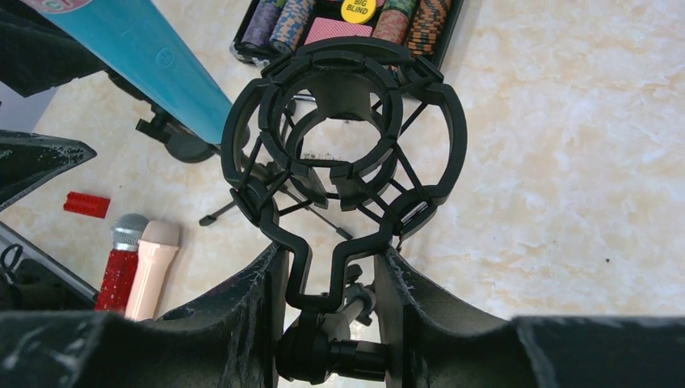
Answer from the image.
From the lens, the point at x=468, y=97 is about 441 millimetres away.
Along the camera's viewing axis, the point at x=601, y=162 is 386 millimetres out.
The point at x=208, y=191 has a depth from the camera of 501 millimetres.
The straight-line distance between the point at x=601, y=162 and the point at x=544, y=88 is 108 millimetres.
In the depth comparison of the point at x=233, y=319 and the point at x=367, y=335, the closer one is the point at x=233, y=319.
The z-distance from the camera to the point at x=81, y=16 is 124 millimetres.
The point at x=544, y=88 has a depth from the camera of 420 millimetres.
